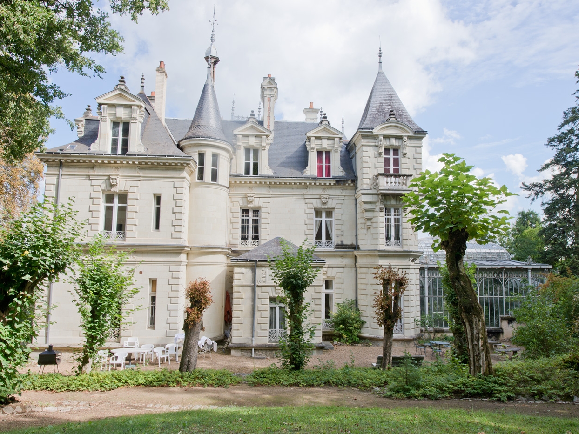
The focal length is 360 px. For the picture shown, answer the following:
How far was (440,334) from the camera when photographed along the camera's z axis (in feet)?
65.0

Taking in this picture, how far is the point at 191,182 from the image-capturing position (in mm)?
19044

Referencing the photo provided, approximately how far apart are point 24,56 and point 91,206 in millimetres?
9184

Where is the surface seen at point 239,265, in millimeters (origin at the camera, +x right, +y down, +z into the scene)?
(-2379, 2299, 17130)

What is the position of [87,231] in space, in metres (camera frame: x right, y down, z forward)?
(-9.20, 0.68, 16.52)

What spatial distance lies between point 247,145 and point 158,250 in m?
7.99

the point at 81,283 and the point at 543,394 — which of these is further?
the point at 81,283

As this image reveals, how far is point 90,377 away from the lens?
35.7 feet

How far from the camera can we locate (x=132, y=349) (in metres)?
14.2

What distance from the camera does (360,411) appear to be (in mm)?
7995

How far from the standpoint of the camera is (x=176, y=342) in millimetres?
15823

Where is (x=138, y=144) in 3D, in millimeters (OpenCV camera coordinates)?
(-7399, -3562, 17716)

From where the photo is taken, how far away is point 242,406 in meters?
8.90

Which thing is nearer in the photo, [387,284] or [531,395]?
[531,395]

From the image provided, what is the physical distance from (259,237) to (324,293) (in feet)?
16.4

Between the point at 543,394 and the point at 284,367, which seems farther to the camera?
the point at 284,367

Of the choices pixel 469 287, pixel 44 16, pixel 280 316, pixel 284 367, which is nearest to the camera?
pixel 44 16

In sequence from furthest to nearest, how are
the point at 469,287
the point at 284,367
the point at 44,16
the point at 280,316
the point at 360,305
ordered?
1. the point at 360,305
2. the point at 280,316
3. the point at 284,367
4. the point at 469,287
5. the point at 44,16

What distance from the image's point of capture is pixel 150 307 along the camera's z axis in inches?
664

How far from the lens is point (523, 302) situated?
14538 mm

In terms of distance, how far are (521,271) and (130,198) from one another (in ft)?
73.4

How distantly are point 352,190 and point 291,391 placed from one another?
1343cm

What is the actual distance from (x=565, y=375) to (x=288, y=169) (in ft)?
52.1
